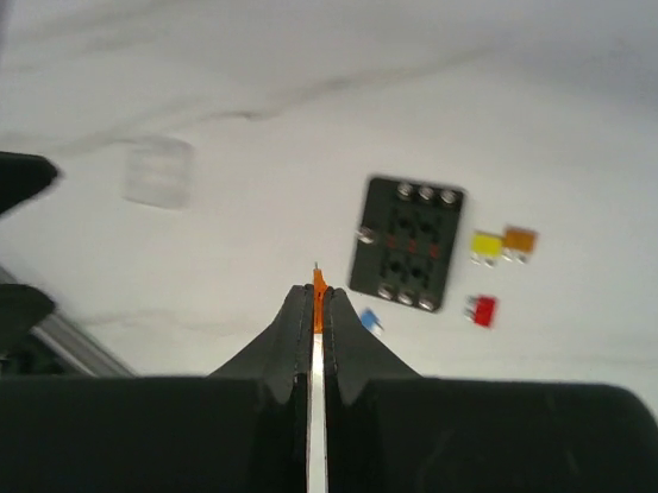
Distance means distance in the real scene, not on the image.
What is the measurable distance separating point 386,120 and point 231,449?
1.067 feet

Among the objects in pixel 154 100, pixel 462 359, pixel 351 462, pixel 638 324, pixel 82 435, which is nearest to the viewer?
pixel 82 435

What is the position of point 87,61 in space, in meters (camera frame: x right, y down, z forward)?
(-0.251, -0.193, 0.478)

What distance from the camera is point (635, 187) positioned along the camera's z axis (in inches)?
10.67

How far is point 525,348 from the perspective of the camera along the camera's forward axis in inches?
11.85

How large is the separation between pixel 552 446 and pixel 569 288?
29.0cm

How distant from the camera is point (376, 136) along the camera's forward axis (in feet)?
1.11

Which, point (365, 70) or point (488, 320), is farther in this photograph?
point (365, 70)

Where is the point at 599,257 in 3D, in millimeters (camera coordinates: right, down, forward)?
(163, 6, 281)

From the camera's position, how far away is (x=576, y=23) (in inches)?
11.04

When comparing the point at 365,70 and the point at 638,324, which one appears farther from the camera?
the point at 365,70

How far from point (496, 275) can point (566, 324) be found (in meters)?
0.05

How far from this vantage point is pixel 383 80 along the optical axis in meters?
0.34

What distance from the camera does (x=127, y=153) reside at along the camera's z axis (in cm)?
45.3

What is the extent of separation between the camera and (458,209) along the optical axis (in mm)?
310

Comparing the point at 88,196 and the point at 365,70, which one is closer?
the point at 365,70

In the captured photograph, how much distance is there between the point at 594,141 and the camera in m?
0.28

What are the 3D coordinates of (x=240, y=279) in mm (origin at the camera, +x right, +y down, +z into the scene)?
(-75, 28, 397)

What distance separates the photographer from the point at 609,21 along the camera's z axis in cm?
27.3

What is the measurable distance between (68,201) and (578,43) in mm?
490

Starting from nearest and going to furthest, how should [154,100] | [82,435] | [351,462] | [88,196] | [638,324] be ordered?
[82,435] → [351,462] → [638,324] → [154,100] → [88,196]

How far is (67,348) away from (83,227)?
0.13 metres

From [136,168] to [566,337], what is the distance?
0.39 metres
